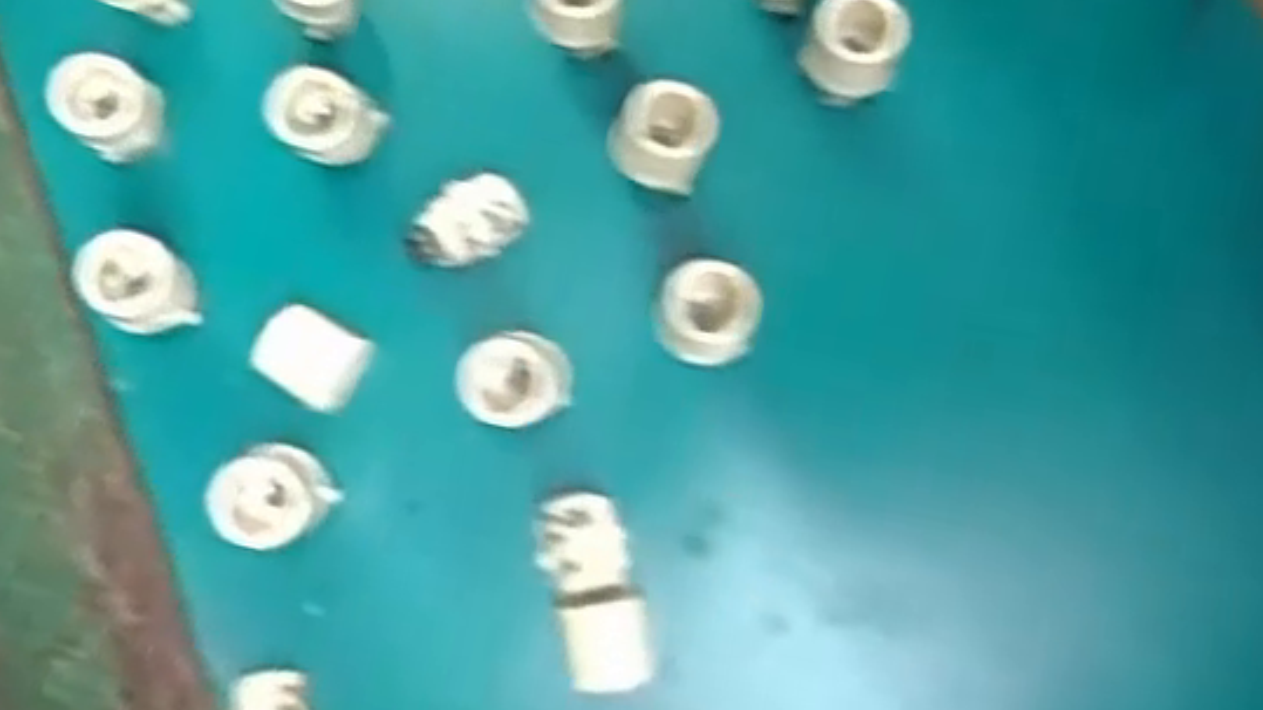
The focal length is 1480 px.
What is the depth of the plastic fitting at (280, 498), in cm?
34.1
